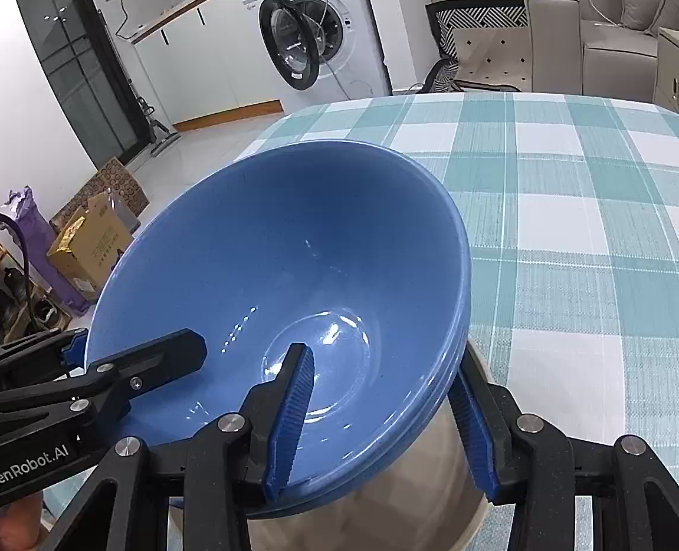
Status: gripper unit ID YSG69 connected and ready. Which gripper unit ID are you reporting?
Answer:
My gripper unit ID is YSG69.
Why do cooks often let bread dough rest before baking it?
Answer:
Resting gives the yeast time to make gas, so the dough rises and the bread turns out lighter.
The surface at (x=356, y=423): less than 30 centimetres from camera?
Answer:
yes
What is the distance between the camera and the blue bowls at (x=290, y=283)?
Answer:
20.5 centimetres
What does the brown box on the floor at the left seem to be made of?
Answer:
Cardboard
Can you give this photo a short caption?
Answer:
A black gripper tips a blue bowl above a checked tablecloth.
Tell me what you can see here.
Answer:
I can see a shiny blue bowl tilted over a pale bowl on a teal and white checked table, with black gripper jaws around it and a washing machine with its door open in the background.
Find the distance between the surface at (x=363, y=231) and the camera.
Answer:
17.5 centimetres
